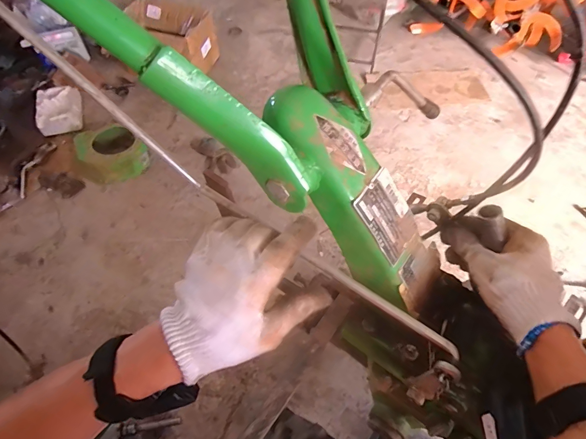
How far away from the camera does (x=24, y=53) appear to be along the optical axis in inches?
48.73

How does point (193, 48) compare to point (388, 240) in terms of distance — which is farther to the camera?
point (193, 48)

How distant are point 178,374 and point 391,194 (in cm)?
25.7

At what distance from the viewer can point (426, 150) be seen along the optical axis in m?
1.360

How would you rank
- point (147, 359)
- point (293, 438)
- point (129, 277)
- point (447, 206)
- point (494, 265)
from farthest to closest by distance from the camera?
point (129, 277) → point (293, 438) → point (447, 206) → point (494, 265) → point (147, 359)

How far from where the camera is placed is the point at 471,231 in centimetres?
40.9

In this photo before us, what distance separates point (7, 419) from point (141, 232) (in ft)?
2.536

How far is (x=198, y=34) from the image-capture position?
1281mm

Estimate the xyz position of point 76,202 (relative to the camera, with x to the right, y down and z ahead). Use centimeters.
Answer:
(-64.9, -5.1, 108.9)

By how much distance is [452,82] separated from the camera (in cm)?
155.1

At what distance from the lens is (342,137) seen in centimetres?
32.3

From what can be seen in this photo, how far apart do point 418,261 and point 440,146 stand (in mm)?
1105

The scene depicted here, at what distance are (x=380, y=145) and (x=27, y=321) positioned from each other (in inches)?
46.20

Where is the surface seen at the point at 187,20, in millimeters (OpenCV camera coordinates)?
(-384, -720, 1320)

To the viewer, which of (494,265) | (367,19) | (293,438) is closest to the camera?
(494,265)

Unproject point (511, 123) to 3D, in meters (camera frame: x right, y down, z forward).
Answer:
(0.871, -0.381, 1.447)

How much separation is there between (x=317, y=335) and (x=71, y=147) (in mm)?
1016

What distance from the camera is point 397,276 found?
0.358 m

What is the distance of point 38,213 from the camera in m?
1.069

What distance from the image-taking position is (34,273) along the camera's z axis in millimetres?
978

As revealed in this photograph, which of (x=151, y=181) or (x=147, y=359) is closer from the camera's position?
(x=147, y=359)

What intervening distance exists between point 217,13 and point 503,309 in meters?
1.747

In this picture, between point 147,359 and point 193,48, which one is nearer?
point 147,359
